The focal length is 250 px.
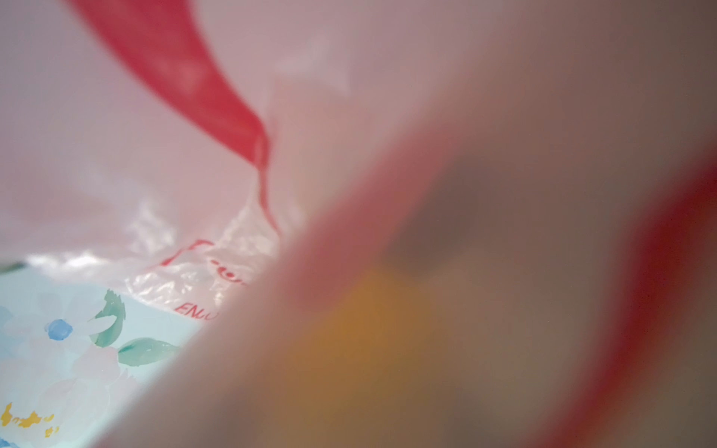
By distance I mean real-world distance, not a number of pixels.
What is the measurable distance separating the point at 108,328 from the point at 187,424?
0.314 meters

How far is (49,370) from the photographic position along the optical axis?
383 millimetres

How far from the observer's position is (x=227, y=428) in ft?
0.215

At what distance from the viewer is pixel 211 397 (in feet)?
0.681

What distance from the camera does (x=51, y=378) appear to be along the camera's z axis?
1.260 feet

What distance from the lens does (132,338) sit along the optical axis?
1.426 ft

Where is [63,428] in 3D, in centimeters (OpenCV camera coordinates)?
(-42.9, 29.8, 39.0)

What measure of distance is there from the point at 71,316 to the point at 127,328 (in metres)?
0.077

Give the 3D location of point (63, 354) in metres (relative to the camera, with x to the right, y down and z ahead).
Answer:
(-0.430, 0.190, 0.391)

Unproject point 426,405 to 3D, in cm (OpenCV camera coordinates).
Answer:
(2.6, 5.1, 7.6)

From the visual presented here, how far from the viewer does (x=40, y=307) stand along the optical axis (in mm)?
380

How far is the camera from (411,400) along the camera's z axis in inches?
7.28

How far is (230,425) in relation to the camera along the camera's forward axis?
0.067 m

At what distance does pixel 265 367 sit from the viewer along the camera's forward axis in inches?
6.26
